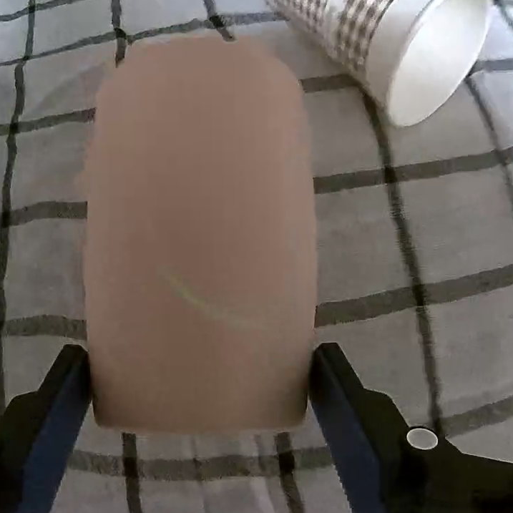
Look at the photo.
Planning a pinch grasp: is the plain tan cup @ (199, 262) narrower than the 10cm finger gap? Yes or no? yes
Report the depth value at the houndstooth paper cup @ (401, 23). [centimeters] Close to 13cm.
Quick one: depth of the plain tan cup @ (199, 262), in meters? About 0.10m from the camera.
